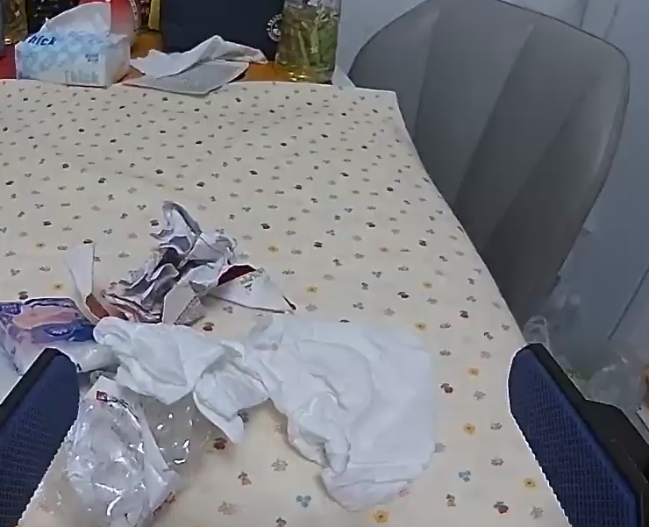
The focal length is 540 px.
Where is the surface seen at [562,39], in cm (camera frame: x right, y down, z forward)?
(36.9, -33.0, 71.3)

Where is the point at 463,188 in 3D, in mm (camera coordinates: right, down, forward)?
(227, -119, 853)

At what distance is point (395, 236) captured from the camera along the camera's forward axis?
45.3cm

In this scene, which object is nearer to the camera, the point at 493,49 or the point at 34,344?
the point at 34,344

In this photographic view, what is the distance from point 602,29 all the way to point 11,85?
1.239m

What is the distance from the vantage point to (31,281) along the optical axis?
337 mm

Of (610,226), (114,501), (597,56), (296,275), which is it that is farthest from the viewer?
(610,226)

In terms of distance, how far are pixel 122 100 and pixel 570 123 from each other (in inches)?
23.15

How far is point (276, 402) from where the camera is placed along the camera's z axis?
0.298 metres

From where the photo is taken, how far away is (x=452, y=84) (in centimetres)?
83.1

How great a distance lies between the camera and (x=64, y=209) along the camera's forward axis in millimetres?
409

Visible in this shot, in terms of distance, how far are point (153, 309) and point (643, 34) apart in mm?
1208

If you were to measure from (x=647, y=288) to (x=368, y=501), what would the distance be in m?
1.114

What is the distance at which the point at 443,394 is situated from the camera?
12.74 inches

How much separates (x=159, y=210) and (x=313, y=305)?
6.24 inches

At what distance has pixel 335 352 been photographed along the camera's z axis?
32.8cm

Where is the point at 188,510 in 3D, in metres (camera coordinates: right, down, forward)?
(-0.064, 0.122, 0.237)

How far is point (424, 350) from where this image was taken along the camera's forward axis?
340 mm

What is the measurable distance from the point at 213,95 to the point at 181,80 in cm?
6.7

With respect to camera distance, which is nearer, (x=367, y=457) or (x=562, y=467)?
(x=562, y=467)

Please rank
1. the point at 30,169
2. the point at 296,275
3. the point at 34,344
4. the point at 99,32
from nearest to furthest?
the point at 34,344, the point at 296,275, the point at 30,169, the point at 99,32

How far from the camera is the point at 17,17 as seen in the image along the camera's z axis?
2.424 ft

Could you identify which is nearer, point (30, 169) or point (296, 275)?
point (296, 275)
